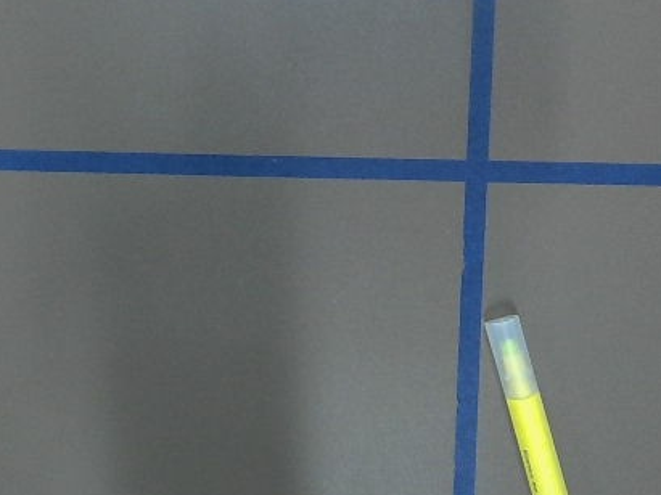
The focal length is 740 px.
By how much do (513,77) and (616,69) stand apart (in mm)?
47

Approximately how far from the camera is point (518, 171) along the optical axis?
34.5 centimetres

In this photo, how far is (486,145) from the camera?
0.345 metres

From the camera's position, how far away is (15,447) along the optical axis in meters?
0.359

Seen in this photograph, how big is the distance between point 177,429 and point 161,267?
0.078 meters

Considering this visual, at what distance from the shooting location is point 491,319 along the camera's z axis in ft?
1.143

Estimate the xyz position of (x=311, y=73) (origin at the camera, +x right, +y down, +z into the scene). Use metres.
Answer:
(-0.009, -0.082, 0.347)

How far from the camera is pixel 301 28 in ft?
1.137

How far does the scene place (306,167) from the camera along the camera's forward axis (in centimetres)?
34.9

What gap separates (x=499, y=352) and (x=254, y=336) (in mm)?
114

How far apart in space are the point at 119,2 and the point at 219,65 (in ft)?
0.184

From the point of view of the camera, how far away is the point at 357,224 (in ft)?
1.145

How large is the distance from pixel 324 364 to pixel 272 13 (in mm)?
167

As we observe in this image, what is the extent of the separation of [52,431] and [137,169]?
134 millimetres

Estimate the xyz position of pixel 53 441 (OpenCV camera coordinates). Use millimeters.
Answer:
(-134, 94, 358)

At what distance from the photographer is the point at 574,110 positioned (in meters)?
0.343

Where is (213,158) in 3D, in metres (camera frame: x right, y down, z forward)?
(-0.056, -0.042, 0.351)

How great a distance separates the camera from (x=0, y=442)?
0.359 meters
